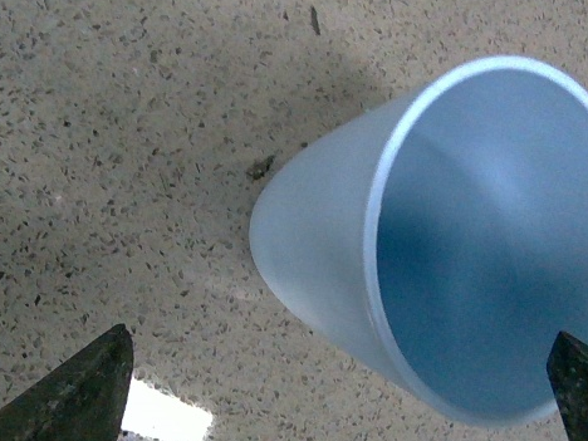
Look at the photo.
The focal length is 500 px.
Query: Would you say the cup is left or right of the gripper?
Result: right
